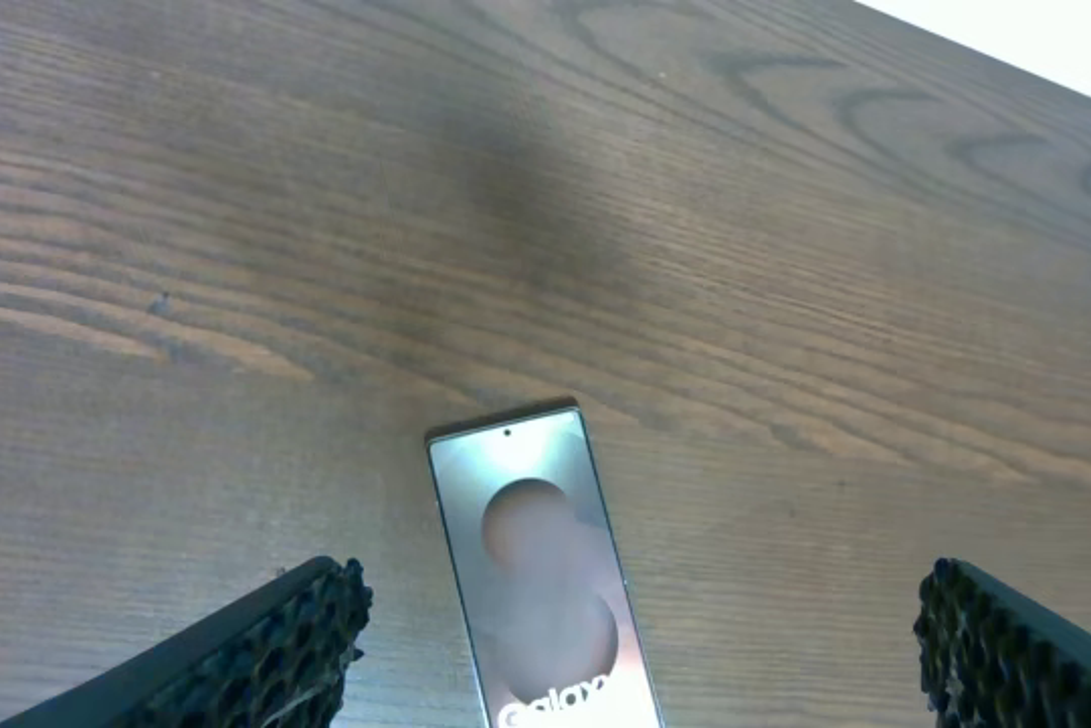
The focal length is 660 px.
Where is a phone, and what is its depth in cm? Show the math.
Location: (564, 678)
Edges: (461, 598), (619, 560)
Size in the image = sqrt((619 - 461)**2 + (598 - 560)**2) = 163 px
Real size ~ 7.5 cm
Depth = focal length * real size / size in the image = 660 * 7.5 / 163 = 30.4 cm
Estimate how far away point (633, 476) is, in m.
0.344
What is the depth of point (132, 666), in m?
0.062
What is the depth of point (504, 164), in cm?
36.2
